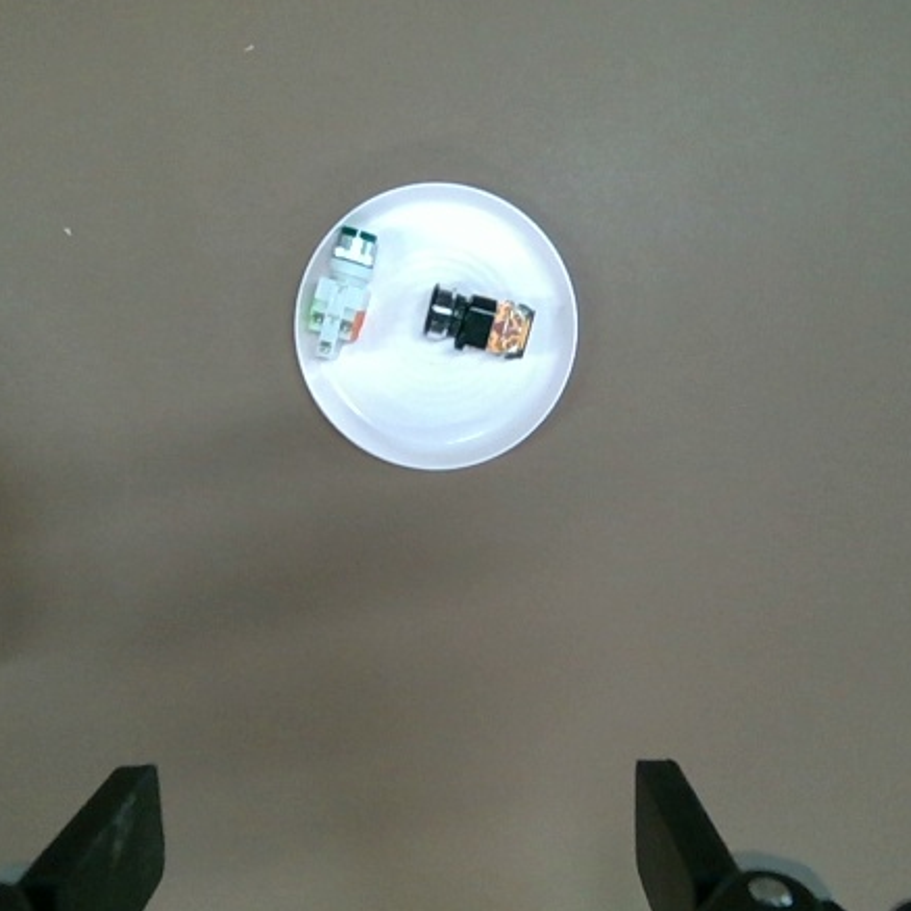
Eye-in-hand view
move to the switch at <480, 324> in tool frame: 33 millimetres to the right, 120 millimetres up, 366 millimetres forward
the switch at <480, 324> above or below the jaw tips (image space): above
